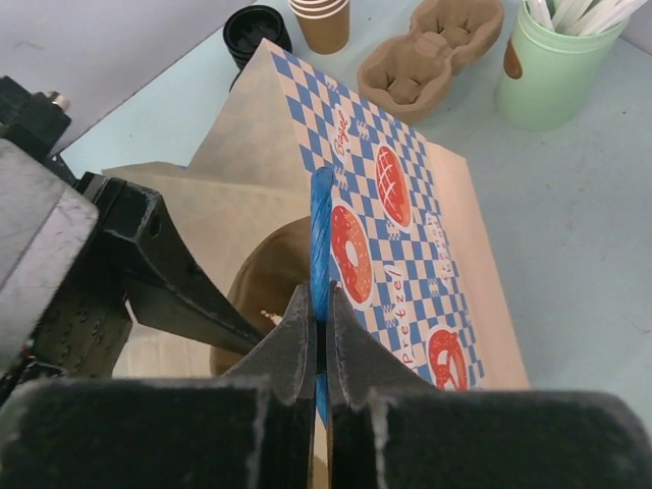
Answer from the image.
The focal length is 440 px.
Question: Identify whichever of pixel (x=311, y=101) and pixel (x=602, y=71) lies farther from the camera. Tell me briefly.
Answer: Pixel (x=602, y=71) is further away.

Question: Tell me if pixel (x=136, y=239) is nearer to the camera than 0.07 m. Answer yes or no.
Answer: No.

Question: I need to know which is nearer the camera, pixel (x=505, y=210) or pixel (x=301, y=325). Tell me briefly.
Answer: It looks like pixel (x=301, y=325) is nearer.

